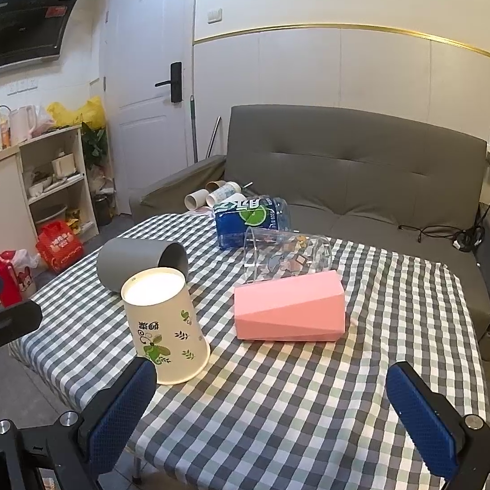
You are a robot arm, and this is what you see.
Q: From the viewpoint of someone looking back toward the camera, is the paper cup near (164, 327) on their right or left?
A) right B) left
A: A
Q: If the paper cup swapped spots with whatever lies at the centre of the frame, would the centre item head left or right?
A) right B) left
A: B
